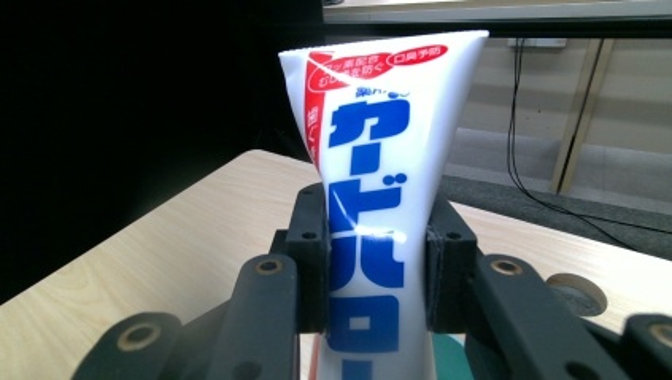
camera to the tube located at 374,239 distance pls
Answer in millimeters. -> Roughly 82 mm.
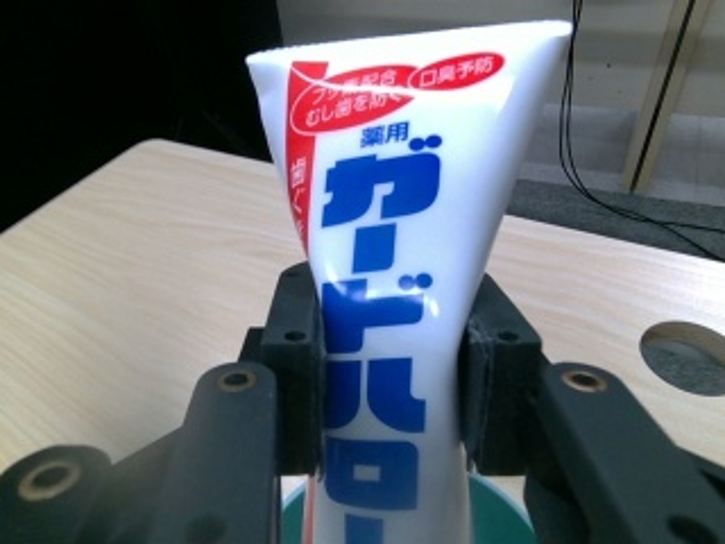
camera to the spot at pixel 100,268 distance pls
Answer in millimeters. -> Roughly 393 mm.
